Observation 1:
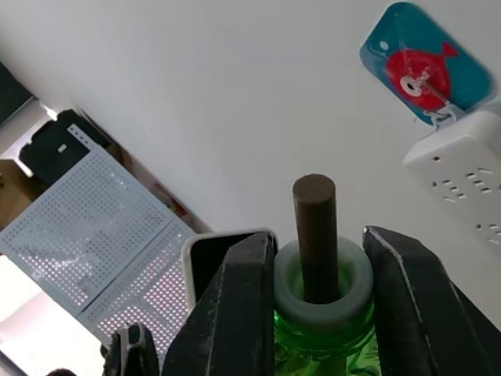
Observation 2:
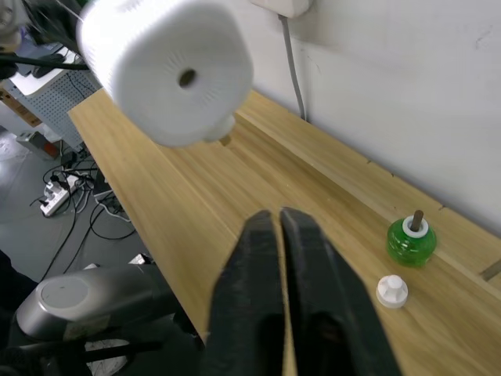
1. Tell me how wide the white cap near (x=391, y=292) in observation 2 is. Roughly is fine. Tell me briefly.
Maybe 27 mm.
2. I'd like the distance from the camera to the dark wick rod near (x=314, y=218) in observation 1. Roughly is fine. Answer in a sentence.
That's 79 mm.
